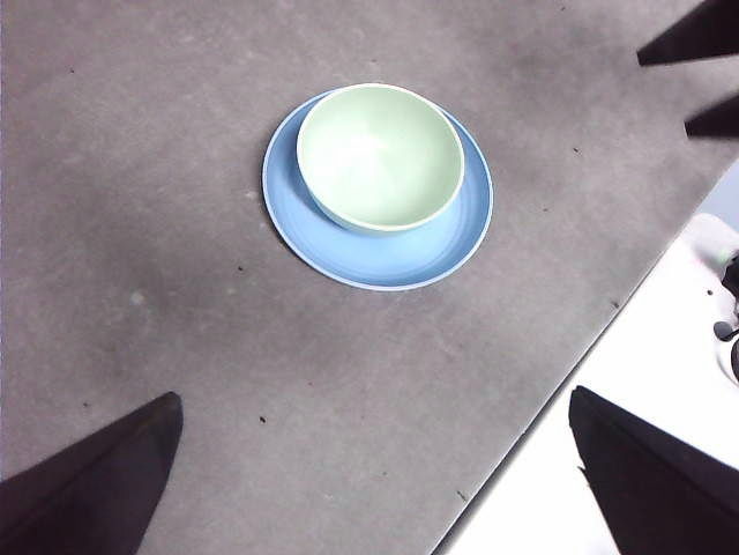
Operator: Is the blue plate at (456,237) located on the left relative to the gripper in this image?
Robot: no
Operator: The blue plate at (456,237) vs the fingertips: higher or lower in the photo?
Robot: higher
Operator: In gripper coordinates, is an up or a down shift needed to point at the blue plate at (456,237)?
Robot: down
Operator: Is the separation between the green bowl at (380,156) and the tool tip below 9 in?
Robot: no
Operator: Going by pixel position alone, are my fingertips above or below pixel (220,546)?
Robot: above
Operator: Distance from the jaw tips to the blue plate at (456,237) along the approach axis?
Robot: 34.2 cm
